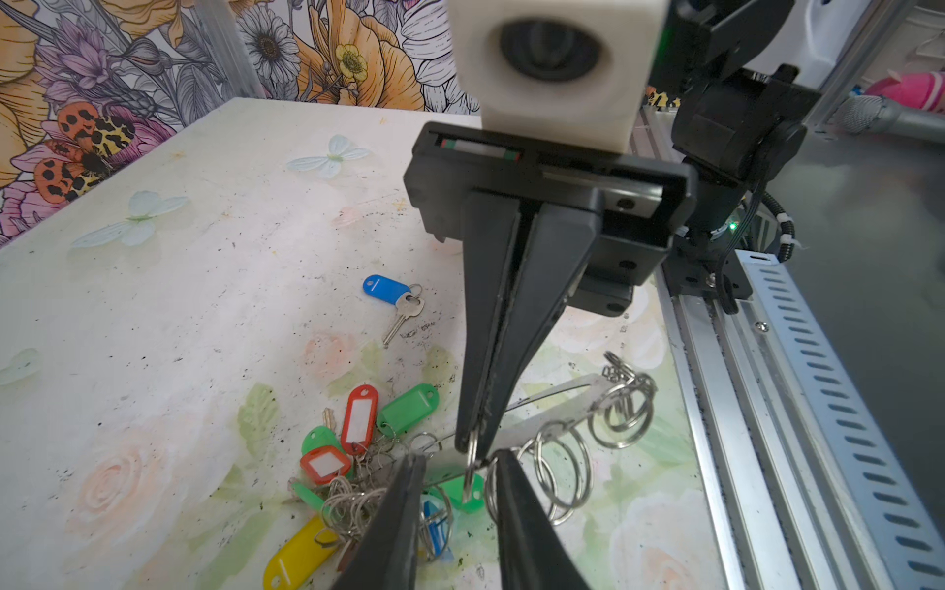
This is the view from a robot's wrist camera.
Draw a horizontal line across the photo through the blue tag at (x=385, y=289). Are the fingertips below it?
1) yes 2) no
1
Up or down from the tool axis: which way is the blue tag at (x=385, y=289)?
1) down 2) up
1
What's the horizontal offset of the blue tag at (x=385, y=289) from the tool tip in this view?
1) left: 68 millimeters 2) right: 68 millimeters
1
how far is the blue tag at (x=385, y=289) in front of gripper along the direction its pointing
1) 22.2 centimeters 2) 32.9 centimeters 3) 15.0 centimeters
1
